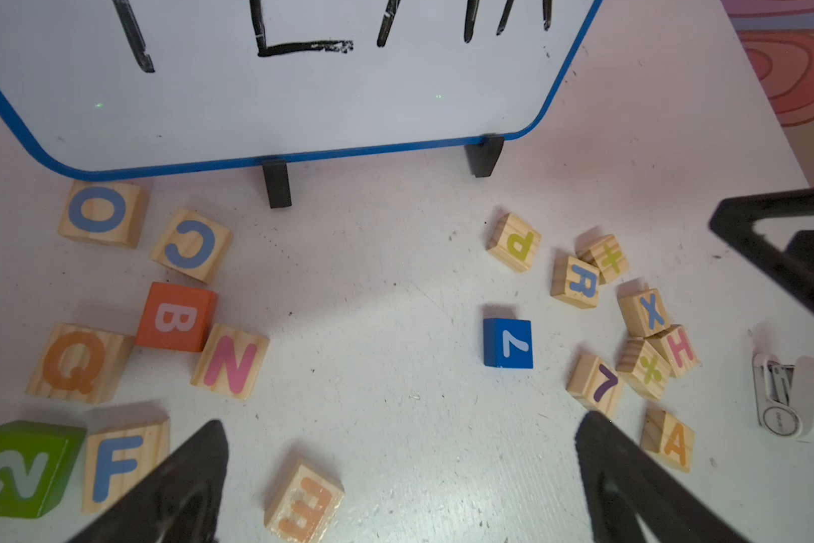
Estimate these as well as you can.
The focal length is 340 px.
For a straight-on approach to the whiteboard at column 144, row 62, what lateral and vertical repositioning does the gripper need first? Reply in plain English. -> Slide 0.105 m to the left and 0.089 m up.
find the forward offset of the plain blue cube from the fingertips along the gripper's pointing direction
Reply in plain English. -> 0.115 m in the pointing direction.
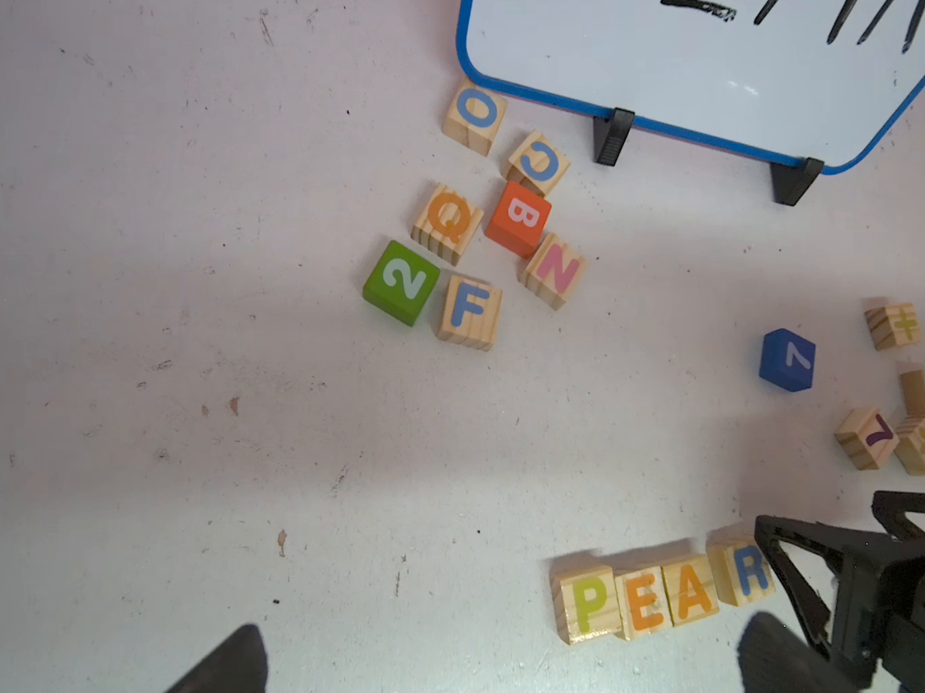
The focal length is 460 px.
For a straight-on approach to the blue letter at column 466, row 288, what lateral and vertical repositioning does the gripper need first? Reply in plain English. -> Slide 0.010 m to the left and 0.025 m up.
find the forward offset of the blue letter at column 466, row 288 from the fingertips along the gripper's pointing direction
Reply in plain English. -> 0.178 m in the pointing direction.
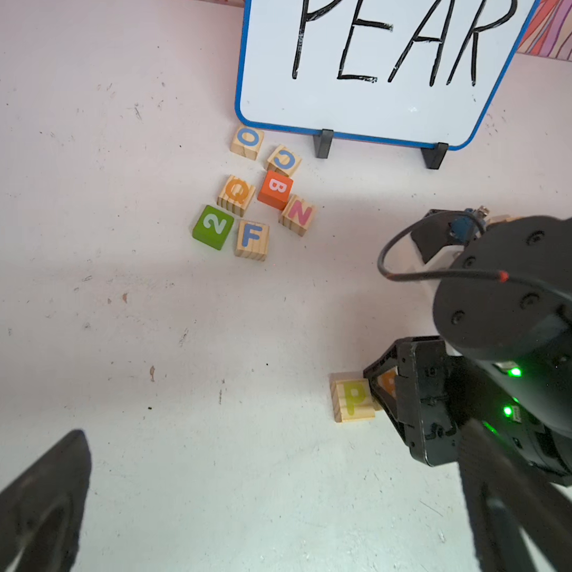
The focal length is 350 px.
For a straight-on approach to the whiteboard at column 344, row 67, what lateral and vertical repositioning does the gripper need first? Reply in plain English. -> Slide 0.089 m to the right and 0.080 m up.
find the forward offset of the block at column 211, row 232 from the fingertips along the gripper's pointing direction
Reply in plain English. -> 0.236 m in the pointing direction.
